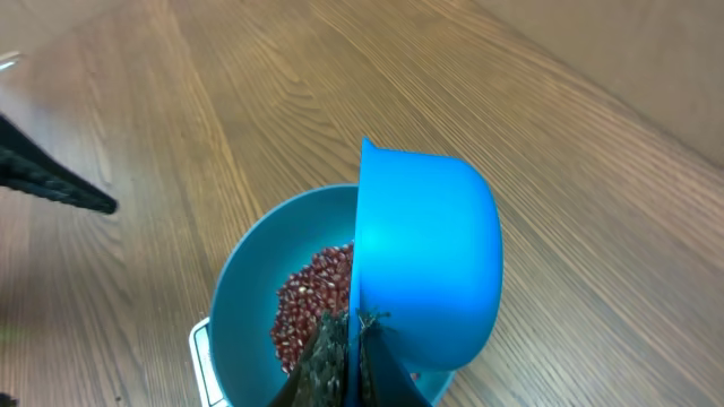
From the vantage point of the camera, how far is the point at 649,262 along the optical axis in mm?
293

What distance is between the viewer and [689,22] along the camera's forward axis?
0.931ft

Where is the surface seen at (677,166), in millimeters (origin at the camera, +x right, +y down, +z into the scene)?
(286, -31, 326)

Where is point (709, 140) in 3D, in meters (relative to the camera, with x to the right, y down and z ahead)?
(0.303, -0.052, 0.315)

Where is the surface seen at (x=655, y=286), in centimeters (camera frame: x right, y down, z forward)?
(23.2, 6.7, 28.4)

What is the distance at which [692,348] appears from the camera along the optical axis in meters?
0.26

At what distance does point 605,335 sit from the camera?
0.903 feet

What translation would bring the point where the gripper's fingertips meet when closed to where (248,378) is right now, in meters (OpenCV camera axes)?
(-0.073, 0.083, 0.149)

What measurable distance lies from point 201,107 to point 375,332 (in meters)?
0.52

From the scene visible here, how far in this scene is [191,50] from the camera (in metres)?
0.60

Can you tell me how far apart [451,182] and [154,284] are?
385 millimetres

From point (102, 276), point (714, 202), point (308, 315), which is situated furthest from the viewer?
point (102, 276)

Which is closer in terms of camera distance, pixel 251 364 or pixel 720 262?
pixel 251 364

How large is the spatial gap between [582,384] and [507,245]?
0.381ft

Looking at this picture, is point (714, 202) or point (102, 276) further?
point (102, 276)

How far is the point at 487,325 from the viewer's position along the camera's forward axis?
99mm

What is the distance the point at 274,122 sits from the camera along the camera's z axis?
46.8cm

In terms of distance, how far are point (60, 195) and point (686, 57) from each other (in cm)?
45.1

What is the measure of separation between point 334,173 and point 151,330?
245 millimetres

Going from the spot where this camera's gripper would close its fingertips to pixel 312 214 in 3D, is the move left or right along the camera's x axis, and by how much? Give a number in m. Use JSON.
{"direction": "left", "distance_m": 0.036}

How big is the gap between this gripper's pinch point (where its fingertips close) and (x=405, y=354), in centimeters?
1.6

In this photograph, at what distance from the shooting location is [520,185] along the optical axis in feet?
1.15

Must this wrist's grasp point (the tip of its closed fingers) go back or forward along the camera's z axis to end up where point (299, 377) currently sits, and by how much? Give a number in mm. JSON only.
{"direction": "back", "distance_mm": 32}

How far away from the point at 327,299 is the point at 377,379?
0.22 metres

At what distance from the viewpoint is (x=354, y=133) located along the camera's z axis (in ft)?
1.41

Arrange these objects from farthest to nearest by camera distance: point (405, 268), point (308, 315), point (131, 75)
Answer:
1. point (131, 75)
2. point (308, 315)
3. point (405, 268)

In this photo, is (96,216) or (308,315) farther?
(96,216)
